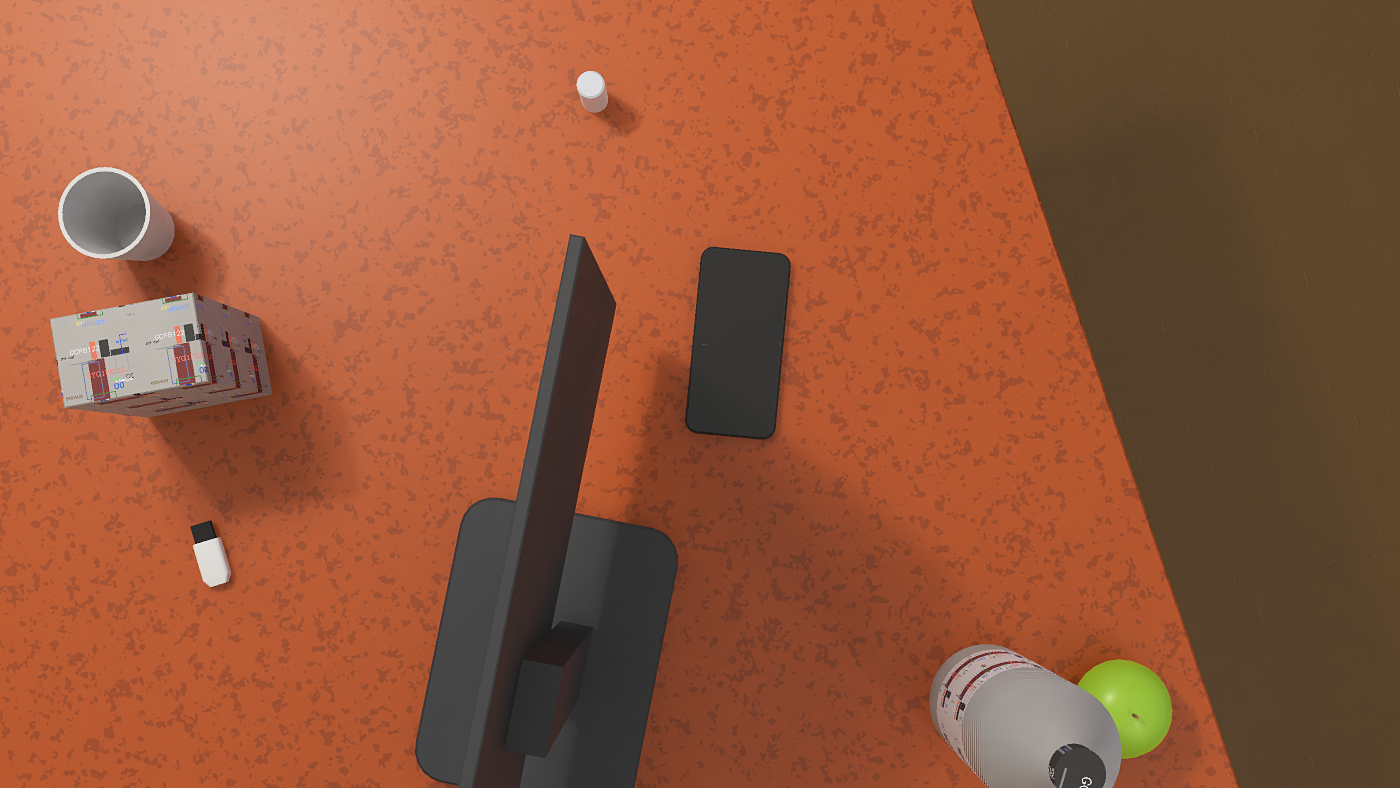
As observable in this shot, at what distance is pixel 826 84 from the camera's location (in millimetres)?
1284

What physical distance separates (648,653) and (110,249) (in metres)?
0.510

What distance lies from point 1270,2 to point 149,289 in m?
1.560

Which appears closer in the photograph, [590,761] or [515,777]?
[515,777]

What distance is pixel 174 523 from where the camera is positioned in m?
1.266

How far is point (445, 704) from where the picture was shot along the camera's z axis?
1249mm

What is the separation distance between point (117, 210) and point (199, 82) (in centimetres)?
11.9

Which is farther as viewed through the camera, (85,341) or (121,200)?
(121,200)

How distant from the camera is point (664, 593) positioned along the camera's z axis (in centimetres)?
125.3

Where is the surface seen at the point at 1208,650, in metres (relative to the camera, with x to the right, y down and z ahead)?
(0.663, 0.335, 2.141)

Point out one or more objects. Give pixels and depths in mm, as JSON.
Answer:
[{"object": "cylinder", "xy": [592, 91], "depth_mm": 1232}, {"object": "phone", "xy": [738, 343], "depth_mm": 1265}]

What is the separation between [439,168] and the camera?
1.280 metres

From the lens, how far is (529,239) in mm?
1277

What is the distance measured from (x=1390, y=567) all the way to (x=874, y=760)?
46.39 inches

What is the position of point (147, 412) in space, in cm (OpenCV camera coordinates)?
(-41.5, 1.4, 123.2)

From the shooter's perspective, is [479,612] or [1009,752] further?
[479,612]

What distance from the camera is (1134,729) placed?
3.911 feet

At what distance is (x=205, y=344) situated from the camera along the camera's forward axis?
3.658 ft
